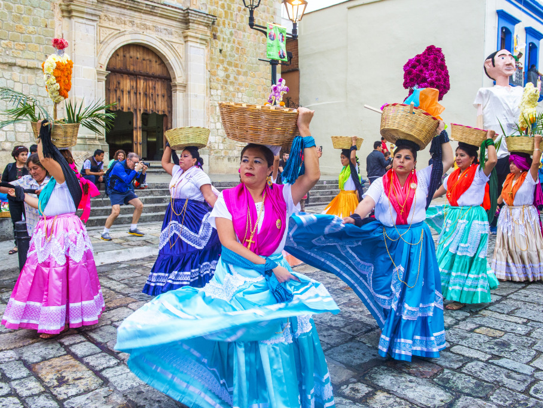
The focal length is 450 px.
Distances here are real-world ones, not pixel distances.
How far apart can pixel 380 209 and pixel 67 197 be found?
291 cm

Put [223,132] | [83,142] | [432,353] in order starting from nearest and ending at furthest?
[432,353], [83,142], [223,132]

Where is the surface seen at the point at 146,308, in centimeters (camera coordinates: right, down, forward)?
(-68, 57, 248)

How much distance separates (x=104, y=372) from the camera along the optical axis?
3.44 meters

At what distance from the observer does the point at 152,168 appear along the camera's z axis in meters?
15.5

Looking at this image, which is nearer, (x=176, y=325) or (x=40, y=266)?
(x=176, y=325)

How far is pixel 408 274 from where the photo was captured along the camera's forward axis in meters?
3.68

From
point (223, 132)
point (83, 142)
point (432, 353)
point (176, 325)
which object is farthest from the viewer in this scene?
point (223, 132)

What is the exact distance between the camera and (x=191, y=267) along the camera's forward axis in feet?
16.7

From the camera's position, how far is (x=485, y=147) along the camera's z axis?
4770 millimetres

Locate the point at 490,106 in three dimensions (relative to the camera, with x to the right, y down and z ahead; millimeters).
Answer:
(3077, -1372, 6283)

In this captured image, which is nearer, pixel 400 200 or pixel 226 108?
pixel 226 108

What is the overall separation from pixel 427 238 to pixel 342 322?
1.31 metres

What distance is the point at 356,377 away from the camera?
11.0 feet

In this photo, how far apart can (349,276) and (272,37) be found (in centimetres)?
647

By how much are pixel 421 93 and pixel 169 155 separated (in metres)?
3.04

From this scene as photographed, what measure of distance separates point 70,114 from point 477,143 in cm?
420

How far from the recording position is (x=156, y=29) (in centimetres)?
1459

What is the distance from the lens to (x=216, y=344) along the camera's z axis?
271cm

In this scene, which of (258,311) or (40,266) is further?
(40,266)

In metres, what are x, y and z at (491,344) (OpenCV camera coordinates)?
(1.94, 1.24, 3.94)

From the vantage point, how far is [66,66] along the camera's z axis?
4051 mm

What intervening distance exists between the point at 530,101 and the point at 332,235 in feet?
12.6
